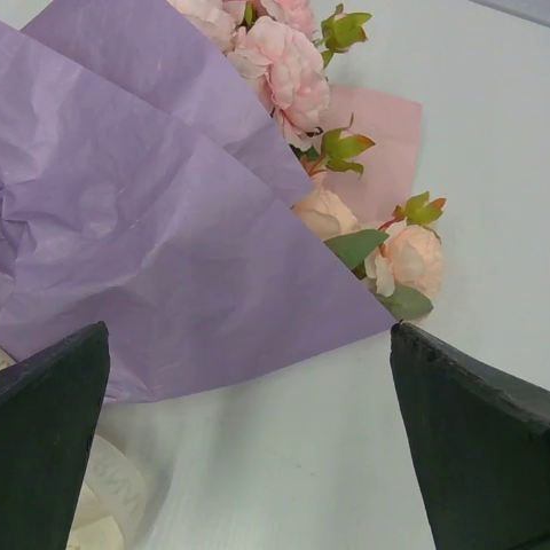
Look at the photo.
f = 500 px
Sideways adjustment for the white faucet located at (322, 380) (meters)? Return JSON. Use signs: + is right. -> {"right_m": null}
Locate the pink inner sheet and estimate the distance from the camera (meters). Return JSON. -> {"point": [377, 126], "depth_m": 0.402}
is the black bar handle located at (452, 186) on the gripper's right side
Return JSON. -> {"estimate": null}
